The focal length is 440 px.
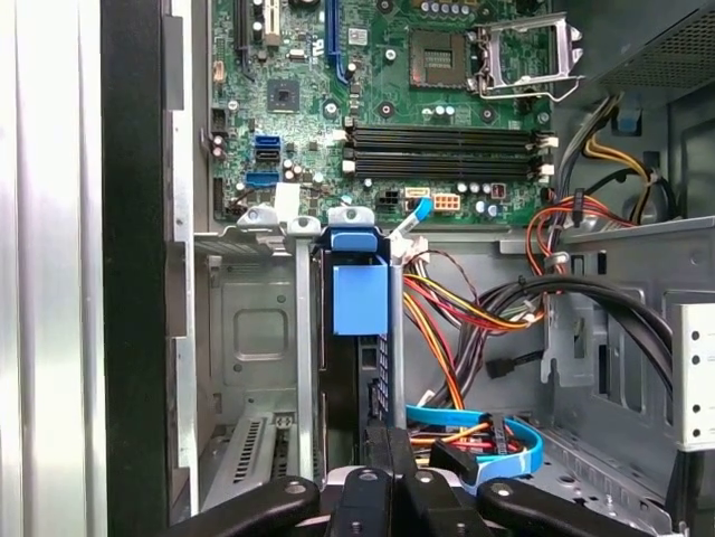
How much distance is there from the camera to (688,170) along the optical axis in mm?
332

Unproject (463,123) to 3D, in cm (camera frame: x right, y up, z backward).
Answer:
(7.6, 10.8, -31.7)

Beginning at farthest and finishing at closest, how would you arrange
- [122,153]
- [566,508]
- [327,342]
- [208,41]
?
[208,41], [327,342], [122,153], [566,508]

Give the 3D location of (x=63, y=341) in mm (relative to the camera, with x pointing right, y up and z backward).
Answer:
(-202, -46, -300)

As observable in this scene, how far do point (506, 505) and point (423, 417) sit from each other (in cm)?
11.8

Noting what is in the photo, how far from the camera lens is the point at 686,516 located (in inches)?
7.08

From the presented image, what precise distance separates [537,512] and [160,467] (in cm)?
11.3

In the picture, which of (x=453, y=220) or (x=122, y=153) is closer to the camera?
(x=122, y=153)

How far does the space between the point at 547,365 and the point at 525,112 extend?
181 mm

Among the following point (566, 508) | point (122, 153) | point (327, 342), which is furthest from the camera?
point (327, 342)

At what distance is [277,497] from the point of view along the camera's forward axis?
0.100m

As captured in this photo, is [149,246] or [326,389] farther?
[326,389]

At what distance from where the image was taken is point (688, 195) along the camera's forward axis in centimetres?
33.3

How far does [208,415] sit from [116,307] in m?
0.161

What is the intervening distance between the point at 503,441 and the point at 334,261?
0.094m

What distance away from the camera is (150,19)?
5.57 inches

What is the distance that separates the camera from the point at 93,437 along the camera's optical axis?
0.994 ft

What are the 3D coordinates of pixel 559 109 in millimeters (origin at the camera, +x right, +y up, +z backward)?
(156, 128, -339)

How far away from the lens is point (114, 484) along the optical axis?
0.139m

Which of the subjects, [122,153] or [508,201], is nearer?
[122,153]

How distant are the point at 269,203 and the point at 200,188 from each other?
0.049 m

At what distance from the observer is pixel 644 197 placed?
0.293m

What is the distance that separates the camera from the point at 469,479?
0.134 metres
